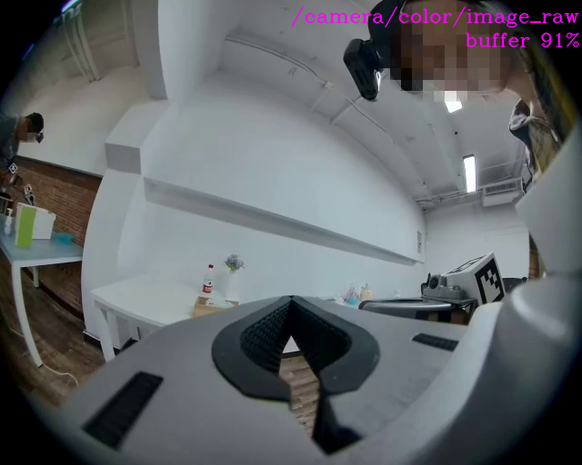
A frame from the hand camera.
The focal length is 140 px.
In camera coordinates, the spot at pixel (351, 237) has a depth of 1.5 m.
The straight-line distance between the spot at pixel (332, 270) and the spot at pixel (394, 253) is 1.5 m.
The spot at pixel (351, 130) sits 1.8 m from the camera.
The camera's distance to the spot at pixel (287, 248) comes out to 1.3 m.
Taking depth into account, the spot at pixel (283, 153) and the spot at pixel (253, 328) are 1.4 m apart.
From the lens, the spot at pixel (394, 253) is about 2.1 m away.
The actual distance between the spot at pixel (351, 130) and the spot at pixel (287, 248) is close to 2.1 m.
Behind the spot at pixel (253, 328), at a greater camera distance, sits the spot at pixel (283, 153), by 1.2 m.
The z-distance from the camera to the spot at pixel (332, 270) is 1.5 m.
